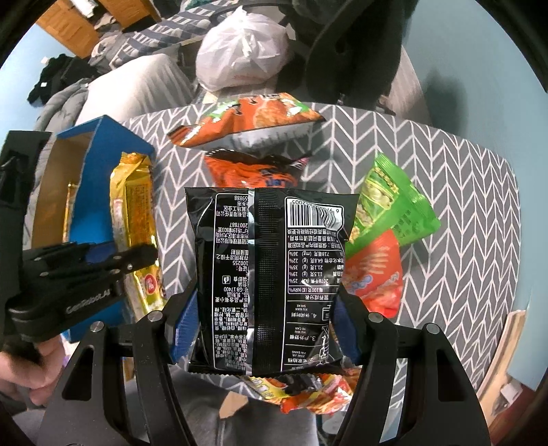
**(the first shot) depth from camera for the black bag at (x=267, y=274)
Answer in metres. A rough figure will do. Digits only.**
0.10

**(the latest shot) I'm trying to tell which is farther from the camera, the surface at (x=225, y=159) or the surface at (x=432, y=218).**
surface at (x=225, y=159)

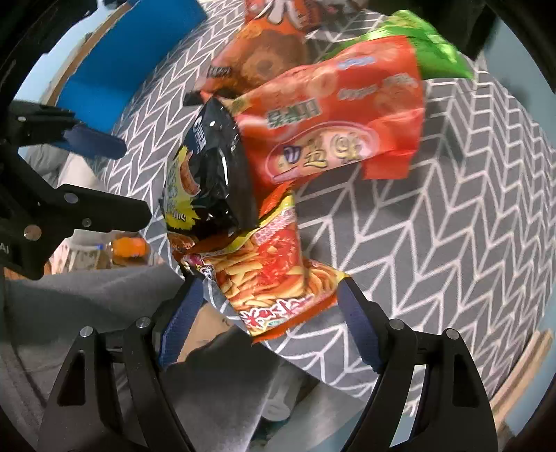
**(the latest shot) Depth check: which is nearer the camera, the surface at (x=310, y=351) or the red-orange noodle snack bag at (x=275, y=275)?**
red-orange noodle snack bag at (x=275, y=275)

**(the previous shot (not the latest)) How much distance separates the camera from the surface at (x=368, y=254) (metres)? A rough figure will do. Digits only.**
0.15

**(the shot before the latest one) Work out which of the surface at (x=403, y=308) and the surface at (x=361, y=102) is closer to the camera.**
surface at (x=403, y=308)

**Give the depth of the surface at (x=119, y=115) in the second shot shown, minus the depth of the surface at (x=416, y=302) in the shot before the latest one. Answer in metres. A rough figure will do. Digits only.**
0.05

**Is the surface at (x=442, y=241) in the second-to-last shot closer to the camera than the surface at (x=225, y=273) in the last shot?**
nope

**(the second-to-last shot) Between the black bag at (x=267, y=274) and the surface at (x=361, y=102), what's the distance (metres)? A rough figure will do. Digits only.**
0.54

